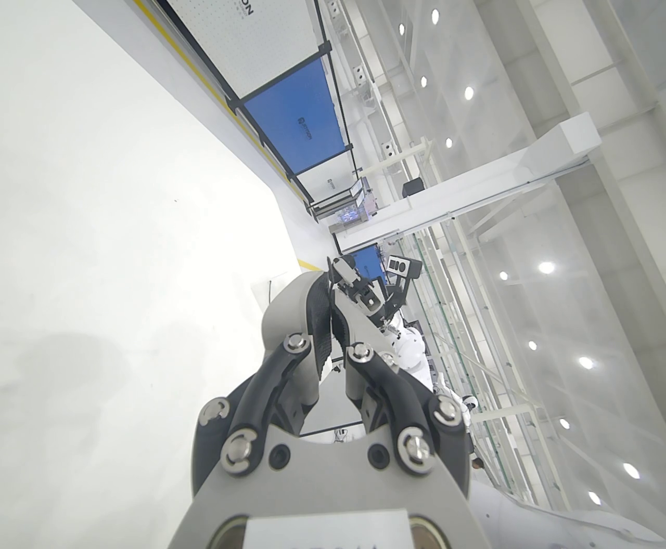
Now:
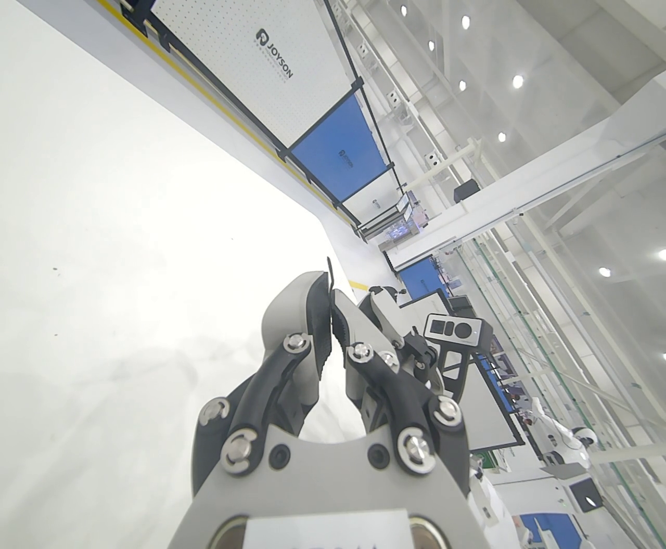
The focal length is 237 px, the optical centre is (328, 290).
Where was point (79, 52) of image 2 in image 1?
out of view
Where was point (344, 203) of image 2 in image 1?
[299, 176]
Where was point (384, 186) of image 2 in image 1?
[341, 167]
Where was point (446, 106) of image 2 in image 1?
[407, 99]
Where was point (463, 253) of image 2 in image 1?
[403, 245]
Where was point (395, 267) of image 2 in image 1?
[342, 250]
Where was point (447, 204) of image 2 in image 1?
[395, 196]
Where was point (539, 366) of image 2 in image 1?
[447, 347]
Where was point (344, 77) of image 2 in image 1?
[311, 34]
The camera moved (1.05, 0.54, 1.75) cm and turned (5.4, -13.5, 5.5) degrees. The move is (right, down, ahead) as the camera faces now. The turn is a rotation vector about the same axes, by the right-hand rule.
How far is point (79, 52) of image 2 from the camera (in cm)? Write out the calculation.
In image 1: out of view, so can't triangulate
Estimated depth ≈ 25.8 cm
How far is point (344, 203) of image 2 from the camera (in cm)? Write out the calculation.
In image 1: (299, 176)
Lens distortion: small
With the camera's turn undone = (299, 176) rotated by (-5.4, 13.5, -5.5) degrees = (346, 203)
Shift in x = 346 - 344 = 2 px, too small to triangulate
Estimated depth ≈ 313.8 cm
